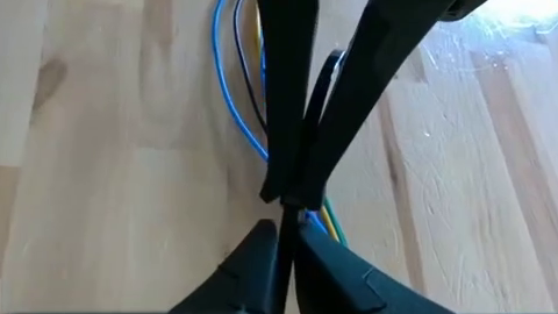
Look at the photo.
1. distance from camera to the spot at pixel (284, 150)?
10.1 cm.
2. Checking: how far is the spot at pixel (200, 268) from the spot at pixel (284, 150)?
8.0 cm.
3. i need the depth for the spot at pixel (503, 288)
20.4 cm.
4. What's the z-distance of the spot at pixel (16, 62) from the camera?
16.4 cm.
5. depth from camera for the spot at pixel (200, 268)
15.5 cm.
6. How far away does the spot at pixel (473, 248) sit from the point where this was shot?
20.8 cm.
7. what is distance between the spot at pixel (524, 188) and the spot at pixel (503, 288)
7.0 cm.
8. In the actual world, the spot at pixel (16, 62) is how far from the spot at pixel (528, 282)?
28.2 cm.
